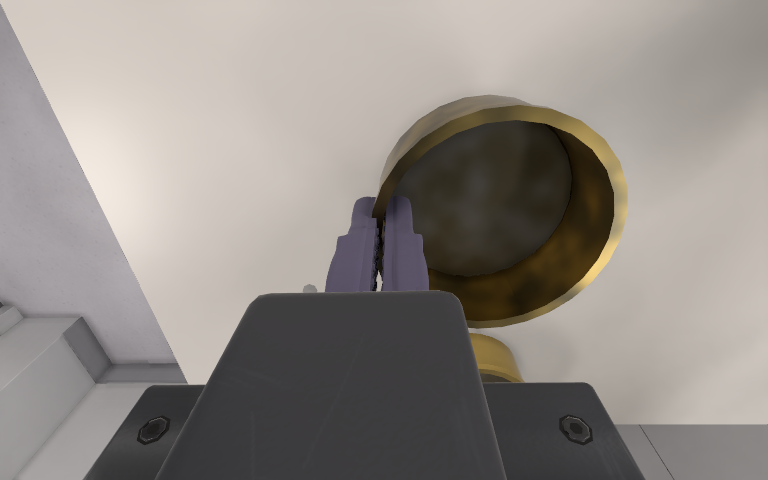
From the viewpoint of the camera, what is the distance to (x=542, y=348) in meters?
0.314

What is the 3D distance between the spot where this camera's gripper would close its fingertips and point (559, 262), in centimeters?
9.2

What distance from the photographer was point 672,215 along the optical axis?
24.5 centimetres

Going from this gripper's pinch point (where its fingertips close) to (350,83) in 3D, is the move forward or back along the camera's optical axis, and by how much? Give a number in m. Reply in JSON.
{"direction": "forward", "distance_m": 0.038}

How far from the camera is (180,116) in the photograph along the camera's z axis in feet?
0.717

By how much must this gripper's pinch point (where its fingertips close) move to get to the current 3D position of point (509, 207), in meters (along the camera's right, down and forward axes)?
(0.065, -0.003, 0.012)

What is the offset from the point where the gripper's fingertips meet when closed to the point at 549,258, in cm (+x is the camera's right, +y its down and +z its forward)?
(8.7, 2.3, 1.4)

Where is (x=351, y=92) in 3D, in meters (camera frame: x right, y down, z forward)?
(-0.020, -0.089, 0.209)

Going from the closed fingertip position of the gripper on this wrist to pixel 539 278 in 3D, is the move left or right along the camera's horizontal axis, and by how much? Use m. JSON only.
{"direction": "right", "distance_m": 0.081}

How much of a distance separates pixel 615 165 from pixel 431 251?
94mm

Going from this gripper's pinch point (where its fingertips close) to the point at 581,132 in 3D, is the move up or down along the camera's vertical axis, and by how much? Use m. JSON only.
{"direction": "up", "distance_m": 0.025}

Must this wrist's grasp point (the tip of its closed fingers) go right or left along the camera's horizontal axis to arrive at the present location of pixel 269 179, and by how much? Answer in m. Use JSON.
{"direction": "left", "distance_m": 0.078}

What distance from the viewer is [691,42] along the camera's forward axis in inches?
7.55

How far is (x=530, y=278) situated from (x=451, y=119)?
0.335ft

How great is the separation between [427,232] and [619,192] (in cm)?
8.7

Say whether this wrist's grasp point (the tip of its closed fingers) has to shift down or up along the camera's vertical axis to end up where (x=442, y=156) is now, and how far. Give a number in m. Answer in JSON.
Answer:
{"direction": "up", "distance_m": 0.027}

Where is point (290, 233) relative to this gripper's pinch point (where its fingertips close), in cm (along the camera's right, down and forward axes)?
(-6.9, 0.9, 9.2)

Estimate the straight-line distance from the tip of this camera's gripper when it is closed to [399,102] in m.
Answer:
0.083

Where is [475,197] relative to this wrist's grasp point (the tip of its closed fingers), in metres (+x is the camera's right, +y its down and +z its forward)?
(0.047, -0.008, 0.009)

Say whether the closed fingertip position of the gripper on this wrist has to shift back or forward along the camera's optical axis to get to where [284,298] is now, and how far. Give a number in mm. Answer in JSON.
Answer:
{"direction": "back", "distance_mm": 118}
